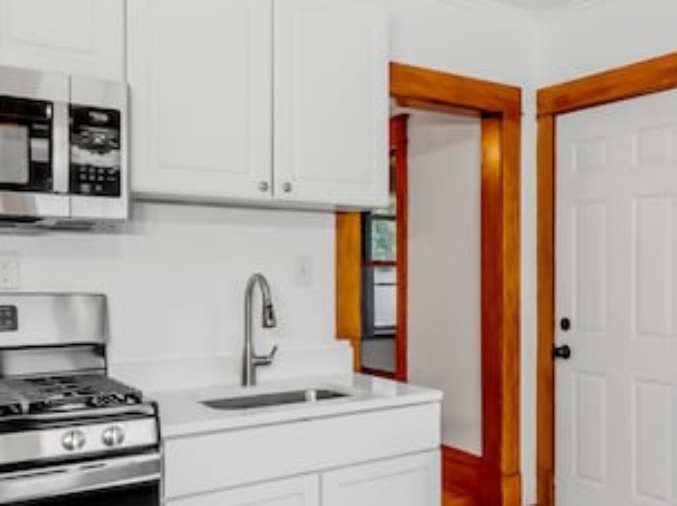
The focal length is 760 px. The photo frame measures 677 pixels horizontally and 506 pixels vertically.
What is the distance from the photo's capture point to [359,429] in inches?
96.2

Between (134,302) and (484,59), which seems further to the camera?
(484,59)

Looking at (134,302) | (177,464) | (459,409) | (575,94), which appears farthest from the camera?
(459,409)

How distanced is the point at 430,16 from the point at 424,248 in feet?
4.74

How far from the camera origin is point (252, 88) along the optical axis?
2603 millimetres

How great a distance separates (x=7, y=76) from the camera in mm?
2185

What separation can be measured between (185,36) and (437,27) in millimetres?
1374

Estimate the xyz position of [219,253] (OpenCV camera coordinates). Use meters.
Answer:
(-0.43, 0.01, 2.88)

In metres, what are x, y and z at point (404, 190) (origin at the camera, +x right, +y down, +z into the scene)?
(0.41, -0.37, 4.67)

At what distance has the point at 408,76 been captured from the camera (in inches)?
131

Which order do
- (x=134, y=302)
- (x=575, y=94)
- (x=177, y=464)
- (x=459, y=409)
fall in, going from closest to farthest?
(x=177, y=464) → (x=134, y=302) → (x=575, y=94) → (x=459, y=409)

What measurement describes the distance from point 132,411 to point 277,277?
3.56 ft

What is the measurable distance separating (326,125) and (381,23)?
1.51 ft

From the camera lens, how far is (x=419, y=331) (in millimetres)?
4509

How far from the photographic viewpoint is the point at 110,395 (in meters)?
2.12

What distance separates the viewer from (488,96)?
3.57 m

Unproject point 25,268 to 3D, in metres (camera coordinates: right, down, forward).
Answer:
(-0.99, 0.06, 2.54)

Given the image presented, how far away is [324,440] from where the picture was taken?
2.37m

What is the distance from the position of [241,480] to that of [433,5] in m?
2.26

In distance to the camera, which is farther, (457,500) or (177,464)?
(457,500)

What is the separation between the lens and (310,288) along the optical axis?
3080 mm

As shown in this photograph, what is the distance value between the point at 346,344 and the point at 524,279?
1.06m

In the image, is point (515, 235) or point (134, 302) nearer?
point (134, 302)
